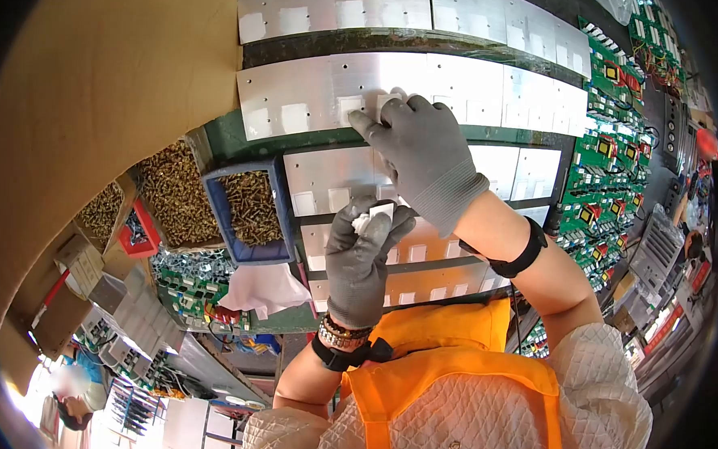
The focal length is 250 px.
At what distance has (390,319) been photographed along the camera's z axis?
1.496ft

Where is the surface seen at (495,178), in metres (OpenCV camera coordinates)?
(0.194, -0.063, 0.309)

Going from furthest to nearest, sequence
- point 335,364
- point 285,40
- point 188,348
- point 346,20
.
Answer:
point 188,348 → point 335,364 → point 285,40 → point 346,20

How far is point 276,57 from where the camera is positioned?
9.07 inches

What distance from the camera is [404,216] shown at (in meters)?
0.28

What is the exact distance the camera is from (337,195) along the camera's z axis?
12.17 inches

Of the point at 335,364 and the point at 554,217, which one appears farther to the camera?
the point at 554,217

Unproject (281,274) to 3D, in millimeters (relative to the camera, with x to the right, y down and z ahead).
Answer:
(-134, 88, 409)

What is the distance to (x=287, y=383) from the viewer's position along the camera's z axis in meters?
0.30

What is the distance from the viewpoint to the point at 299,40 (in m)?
0.22

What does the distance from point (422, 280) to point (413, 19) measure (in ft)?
1.28

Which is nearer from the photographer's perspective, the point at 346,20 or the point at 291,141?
the point at 346,20

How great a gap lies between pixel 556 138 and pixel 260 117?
18.08 inches

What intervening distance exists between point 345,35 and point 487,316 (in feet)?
1.68

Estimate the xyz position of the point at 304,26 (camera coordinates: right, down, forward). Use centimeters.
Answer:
(-5.6, -20.7, 19.5)

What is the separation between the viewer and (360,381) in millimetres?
234

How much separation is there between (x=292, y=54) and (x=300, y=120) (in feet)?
0.28

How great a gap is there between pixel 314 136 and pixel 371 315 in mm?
222

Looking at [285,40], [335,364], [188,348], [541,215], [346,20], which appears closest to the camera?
[346,20]

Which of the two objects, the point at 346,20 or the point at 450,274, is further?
the point at 450,274

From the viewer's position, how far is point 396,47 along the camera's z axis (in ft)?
0.77

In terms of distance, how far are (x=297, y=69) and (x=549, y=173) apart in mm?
400

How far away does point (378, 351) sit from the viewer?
0.30m
